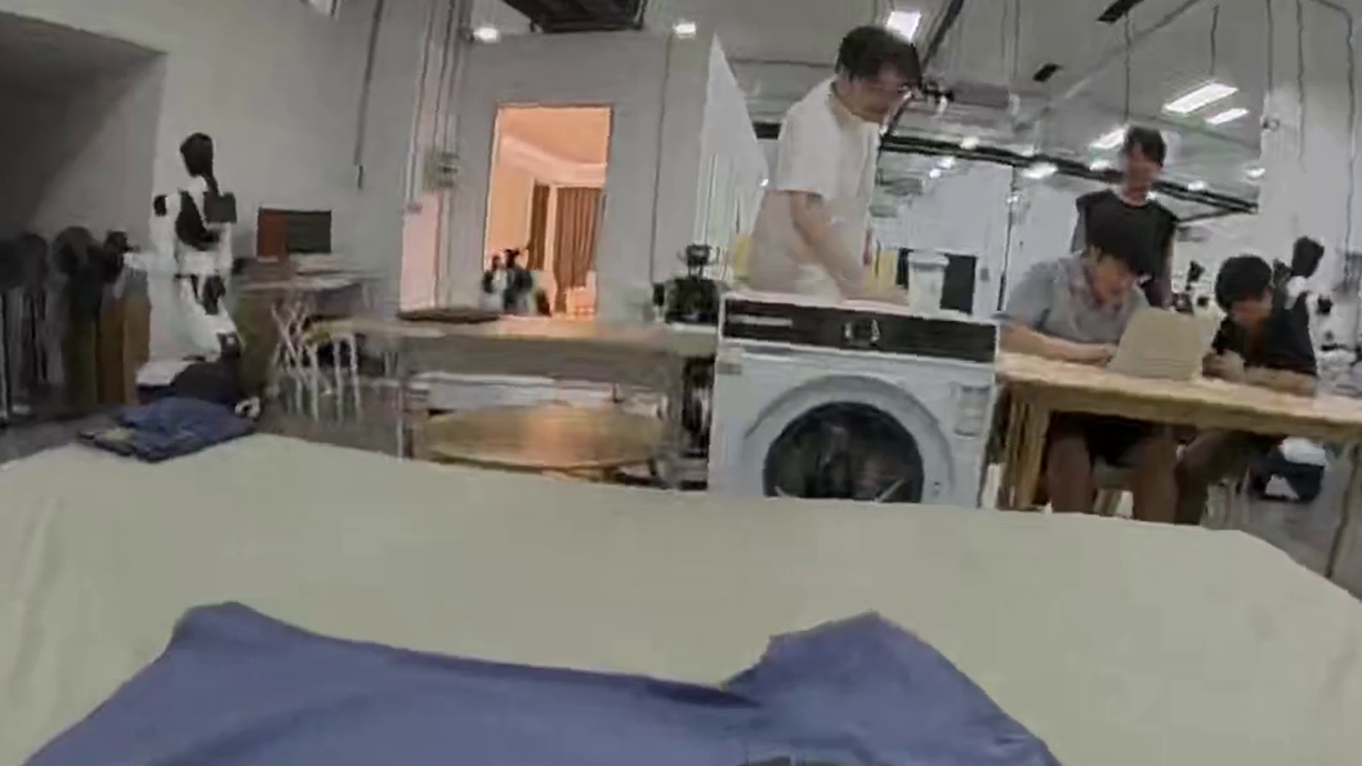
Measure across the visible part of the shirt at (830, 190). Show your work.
Real size ≈ 27.0 cm
Endpoints: (770, 182), (867, 196)
Size in pixels = √((867 − 770)² + (196 − 182)²) = 98 px
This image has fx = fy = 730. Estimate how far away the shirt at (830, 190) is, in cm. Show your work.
Depth = focal length × real size / size in pixels = 730 × 27.0 / 98 = 201.1 cm
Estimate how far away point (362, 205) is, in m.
5.342
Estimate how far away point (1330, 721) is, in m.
0.499
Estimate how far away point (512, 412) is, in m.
2.173
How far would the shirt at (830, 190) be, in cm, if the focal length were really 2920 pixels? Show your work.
Depth = focal length × real size / size in pixels = 2920 × 27.0 / 98 = 804.5 cm
